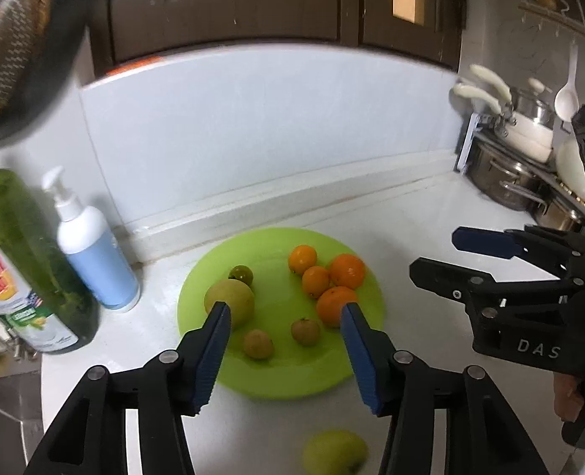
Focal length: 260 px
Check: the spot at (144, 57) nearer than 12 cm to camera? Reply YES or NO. NO
